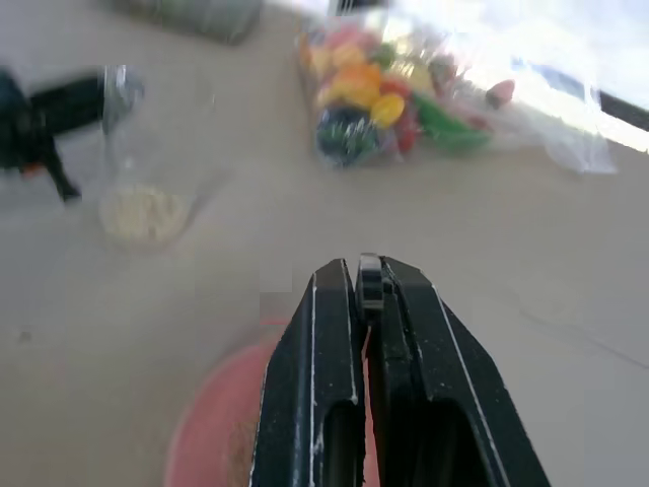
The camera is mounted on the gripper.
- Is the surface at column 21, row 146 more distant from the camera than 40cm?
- no
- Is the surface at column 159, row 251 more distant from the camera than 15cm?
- yes
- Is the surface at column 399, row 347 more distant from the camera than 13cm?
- no
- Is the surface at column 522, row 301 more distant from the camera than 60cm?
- no
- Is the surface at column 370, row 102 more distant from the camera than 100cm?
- no
